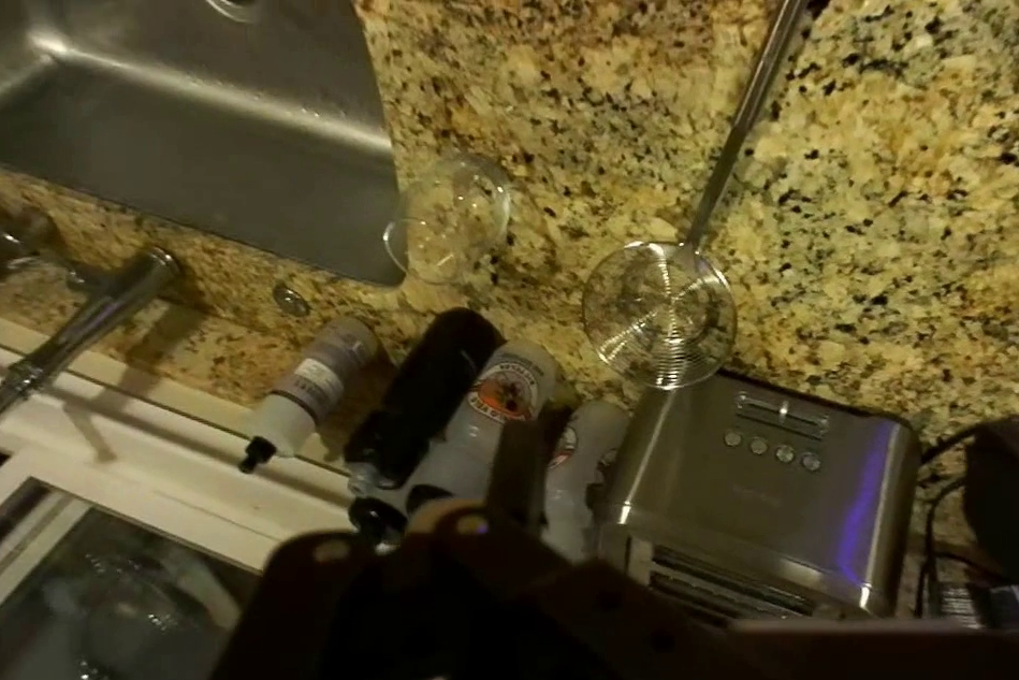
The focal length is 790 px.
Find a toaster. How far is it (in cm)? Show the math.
Location: (752, 508)
Endpoints: (613, 467), (904, 546)
Apparent size = sqrt((904 - 613)^2 + (546 - 467)^2) = 302 px
Real size ≈ 25.7 cm
Distance from the camera = focal length * real size / apparent size = 790 * 25.7 / 302 = 67.2 cm
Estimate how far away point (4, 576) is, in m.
0.922
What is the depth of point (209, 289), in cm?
101.4
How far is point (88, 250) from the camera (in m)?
1.051
